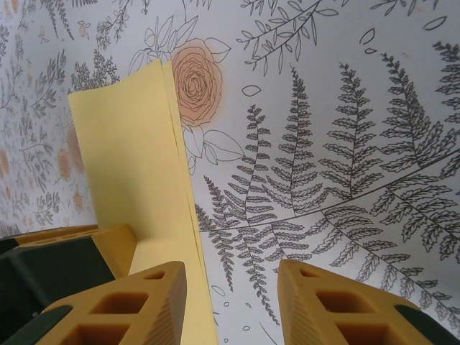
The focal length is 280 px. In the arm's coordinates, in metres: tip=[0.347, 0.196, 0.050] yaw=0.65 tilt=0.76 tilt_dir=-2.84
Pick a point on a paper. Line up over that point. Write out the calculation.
Paper: pixel (123, 122)
Going straight down, the gripper lands at: (288, 238)
Gap right in the picture ≈ -0.113 m
Gap up in the picture ≈ 0.046 m
Picture right, in the arm's axes = (cos(yaw), sin(yaw)) = (cos(0.65), sin(0.65)) = (0.796, 0.605)
Picture up, in the arm's axes = (-sin(yaw), cos(yaw)) = (-0.605, 0.796)
Move = gap right × picture right + gap up × picture up = -0.113 × (0.796, 0.605) + 0.046 × (-0.605, 0.796) = (-0.118, -0.032) m
Goal = tip + move = (0.347, 0.196) + (-0.118, -0.032) = (0.229, 0.164) m
Length of the move = √((-0.118)² + (-0.032)²) = 0.122 m
Lined up already (within 0.02 m)? 0.122 ≥ 0.02, so no
